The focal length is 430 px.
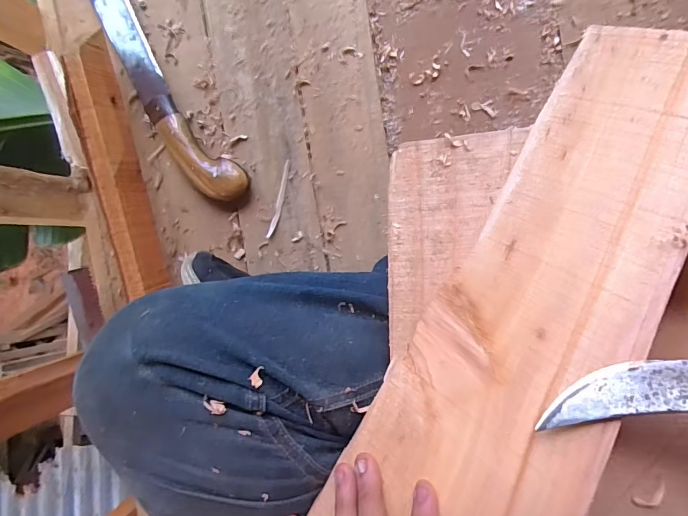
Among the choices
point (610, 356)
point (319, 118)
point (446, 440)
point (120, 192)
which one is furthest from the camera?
point (319, 118)

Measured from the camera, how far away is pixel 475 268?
0.875ft

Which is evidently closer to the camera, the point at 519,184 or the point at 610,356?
the point at 610,356

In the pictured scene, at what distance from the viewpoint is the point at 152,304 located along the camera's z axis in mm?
274

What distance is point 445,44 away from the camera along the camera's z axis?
44.5cm

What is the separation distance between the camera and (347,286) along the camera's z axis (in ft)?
1.089

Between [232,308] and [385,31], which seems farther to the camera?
[385,31]

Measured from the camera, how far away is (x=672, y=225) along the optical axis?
21.2 centimetres

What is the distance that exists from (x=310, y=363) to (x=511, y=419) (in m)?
0.122

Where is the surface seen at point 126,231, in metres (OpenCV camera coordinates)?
(-0.211, -0.025, 0.414)

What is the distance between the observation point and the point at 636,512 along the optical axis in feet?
0.806

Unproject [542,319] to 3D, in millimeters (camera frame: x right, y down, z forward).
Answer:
(109, 34, 234)

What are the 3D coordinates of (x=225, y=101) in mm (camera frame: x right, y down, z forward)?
(-133, -175, 477)

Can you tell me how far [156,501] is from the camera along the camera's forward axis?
0.873 feet

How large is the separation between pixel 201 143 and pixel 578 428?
1.437 ft

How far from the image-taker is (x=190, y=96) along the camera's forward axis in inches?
19.01

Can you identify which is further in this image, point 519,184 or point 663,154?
point 519,184

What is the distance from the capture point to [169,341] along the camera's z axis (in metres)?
0.254

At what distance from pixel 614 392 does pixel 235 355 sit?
20.3cm

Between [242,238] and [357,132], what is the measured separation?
0.576 ft

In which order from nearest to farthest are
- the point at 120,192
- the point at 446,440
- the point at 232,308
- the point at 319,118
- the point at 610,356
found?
the point at 610,356 < the point at 446,440 < the point at 232,308 < the point at 120,192 < the point at 319,118

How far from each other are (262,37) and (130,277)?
291 millimetres

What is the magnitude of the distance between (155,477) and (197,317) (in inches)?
3.82
